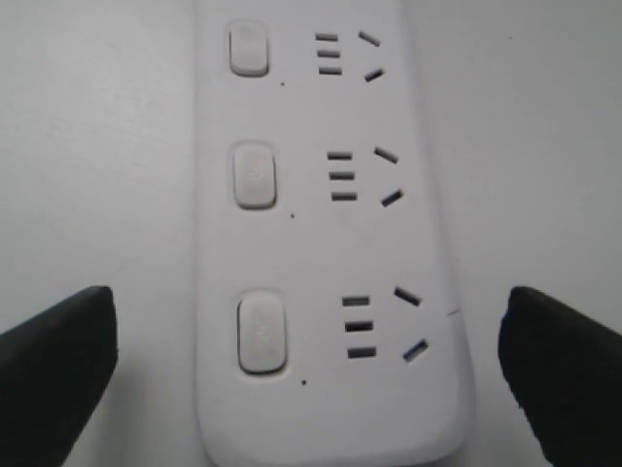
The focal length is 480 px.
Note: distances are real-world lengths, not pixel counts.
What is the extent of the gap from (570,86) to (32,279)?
205 mm

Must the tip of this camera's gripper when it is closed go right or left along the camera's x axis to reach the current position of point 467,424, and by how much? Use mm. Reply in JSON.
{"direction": "right", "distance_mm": 37}

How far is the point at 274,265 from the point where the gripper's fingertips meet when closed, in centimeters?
2.1

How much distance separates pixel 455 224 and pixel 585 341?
0.252ft

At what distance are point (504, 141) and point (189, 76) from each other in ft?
0.386

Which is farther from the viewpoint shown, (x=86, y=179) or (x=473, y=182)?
(x=473, y=182)

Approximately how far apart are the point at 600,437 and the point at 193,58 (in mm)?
155

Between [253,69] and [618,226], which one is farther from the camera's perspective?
[618,226]

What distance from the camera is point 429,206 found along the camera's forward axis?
0.455ft

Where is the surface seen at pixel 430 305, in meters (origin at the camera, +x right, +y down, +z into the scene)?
(0.032, 0.025, 0.127)

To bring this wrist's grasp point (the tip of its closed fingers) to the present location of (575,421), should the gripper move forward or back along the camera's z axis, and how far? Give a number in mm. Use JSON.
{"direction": "back", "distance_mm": 26}

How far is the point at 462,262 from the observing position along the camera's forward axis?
0.161 meters

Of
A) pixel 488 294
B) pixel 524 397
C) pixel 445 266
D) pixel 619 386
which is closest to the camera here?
pixel 619 386

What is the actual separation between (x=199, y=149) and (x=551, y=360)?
3.97 inches

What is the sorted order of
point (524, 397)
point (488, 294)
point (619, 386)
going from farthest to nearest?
point (488, 294) > point (524, 397) > point (619, 386)

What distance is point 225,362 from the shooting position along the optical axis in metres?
0.115

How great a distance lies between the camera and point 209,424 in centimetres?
11.0

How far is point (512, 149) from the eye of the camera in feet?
0.591

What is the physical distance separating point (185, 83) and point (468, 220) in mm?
109

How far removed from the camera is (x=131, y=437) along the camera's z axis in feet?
0.414

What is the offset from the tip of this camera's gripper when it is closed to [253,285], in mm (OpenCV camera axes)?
(-16, -13, 2)

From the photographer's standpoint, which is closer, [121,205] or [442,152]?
[121,205]

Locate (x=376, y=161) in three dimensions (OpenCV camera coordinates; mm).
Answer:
(20, -15, 140)

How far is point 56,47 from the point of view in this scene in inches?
6.31

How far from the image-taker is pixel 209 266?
0.123 metres

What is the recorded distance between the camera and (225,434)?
109 mm

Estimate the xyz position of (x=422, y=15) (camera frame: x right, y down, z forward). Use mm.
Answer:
(45, -79, 194)
